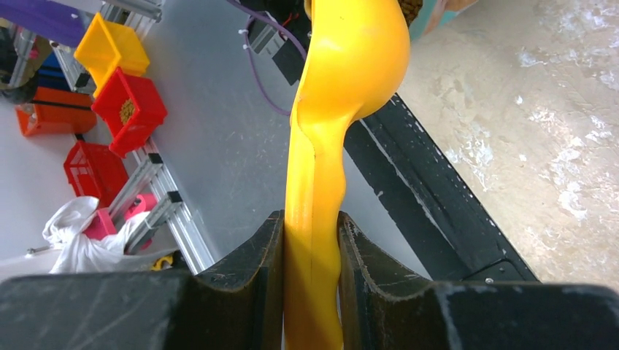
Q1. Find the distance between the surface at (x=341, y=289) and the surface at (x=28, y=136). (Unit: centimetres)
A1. Around 309.1 cm.

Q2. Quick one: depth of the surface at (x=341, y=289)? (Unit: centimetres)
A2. About 11.4 cm from the camera.

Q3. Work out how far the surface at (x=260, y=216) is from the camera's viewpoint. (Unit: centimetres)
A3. I'd say 60.6 cm.

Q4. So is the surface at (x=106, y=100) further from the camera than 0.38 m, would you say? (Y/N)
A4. Y

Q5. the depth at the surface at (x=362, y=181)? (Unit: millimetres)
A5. That's 491 mm.

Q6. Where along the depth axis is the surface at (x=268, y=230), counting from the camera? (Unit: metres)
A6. Somewhere near 0.116 m.

